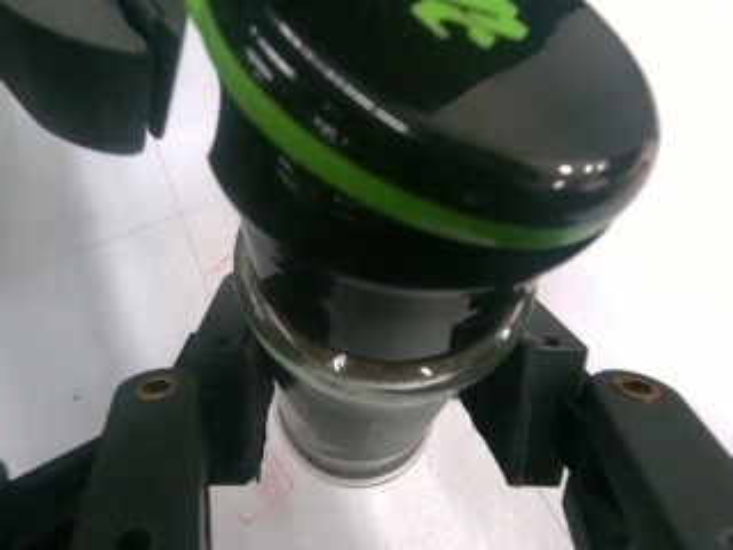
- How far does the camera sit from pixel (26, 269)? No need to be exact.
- Approx. 24 centimetres
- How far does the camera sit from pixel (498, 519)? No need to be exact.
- Approx. 19 centimetres
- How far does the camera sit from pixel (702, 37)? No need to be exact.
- Approx. 33 centimetres
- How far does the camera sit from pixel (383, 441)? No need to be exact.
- Approx. 9 centimetres
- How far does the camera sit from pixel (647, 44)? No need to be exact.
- Approx. 33 centimetres
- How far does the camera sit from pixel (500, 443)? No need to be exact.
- Approx. 9 centimetres
